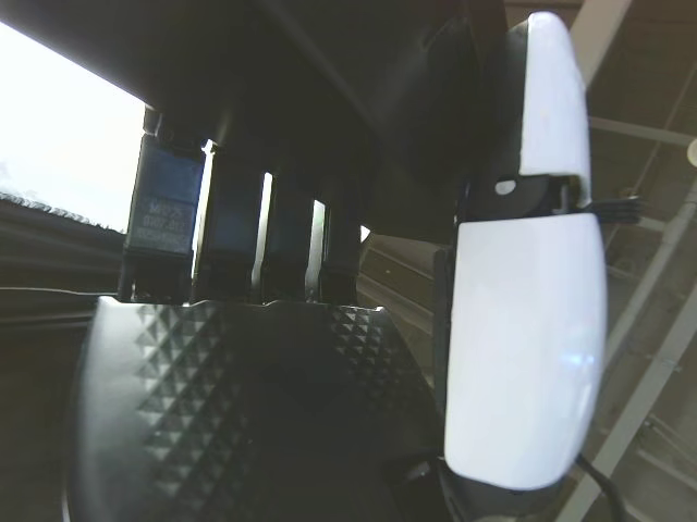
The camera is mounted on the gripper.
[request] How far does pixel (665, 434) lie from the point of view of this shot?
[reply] ~6.3 ft
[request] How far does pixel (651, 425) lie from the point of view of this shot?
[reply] ~6.4 ft
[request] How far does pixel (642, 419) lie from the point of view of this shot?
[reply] ~6.3 ft
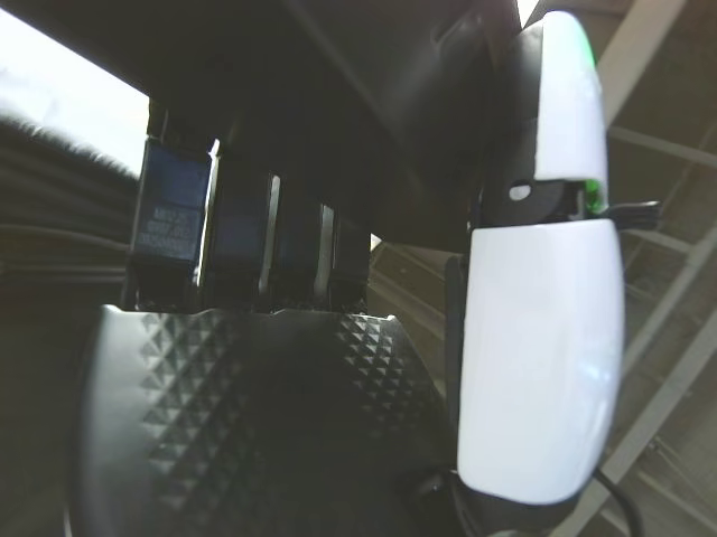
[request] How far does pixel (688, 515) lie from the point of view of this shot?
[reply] ~6.2 ft
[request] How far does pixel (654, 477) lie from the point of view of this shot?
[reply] ~6.5 ft
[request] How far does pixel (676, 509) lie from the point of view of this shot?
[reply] ~6.3 ft
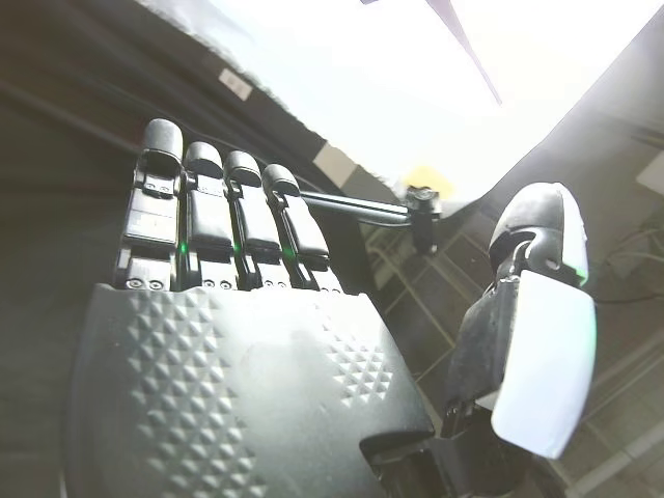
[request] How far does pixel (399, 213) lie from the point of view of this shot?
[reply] ~1.7 ft
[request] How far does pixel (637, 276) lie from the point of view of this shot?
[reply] ~6.3 ft
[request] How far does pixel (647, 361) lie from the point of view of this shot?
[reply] ~6.1 ft
